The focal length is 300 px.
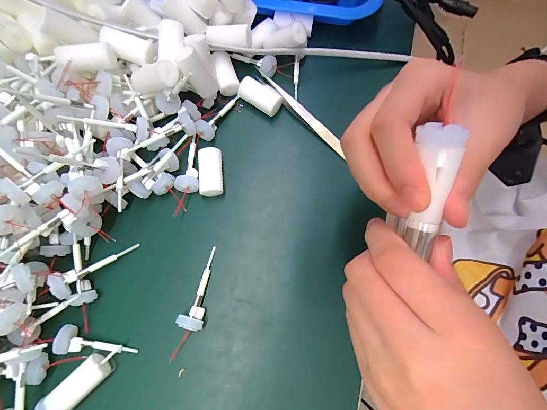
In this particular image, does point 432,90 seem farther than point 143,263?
No

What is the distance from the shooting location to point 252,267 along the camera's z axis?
25.4 cm

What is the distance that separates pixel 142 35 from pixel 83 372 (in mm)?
279

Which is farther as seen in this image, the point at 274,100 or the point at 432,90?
the point at 274,100

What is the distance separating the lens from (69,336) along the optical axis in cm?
23.2

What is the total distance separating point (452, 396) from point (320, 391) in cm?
13.9

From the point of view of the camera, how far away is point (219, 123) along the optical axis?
28.7cm

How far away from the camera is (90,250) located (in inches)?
10.11

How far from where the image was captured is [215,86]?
0.881 ft

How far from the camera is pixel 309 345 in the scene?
0.238 metres

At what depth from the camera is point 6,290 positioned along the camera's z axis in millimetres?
204

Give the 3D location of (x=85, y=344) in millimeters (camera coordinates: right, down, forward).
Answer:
(-147, 109, 232)

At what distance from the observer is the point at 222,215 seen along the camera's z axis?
266 mm

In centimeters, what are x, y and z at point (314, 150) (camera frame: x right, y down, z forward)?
(3.9, -5.2, 28.2)

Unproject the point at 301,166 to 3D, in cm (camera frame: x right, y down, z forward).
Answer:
(2.7, -3.6, 27.8)

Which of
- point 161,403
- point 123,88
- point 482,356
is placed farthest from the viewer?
point 123,88

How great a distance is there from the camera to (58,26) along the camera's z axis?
24.5 cm

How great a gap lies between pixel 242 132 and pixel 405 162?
0.613ft

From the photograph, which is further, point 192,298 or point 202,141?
point 202,141

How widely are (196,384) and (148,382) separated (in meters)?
0.037

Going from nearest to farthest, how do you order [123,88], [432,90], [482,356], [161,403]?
[482,356], [432,90], [161,403], [123,88]

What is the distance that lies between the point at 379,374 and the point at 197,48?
0.260 metres

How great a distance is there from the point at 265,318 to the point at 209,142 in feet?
0.544
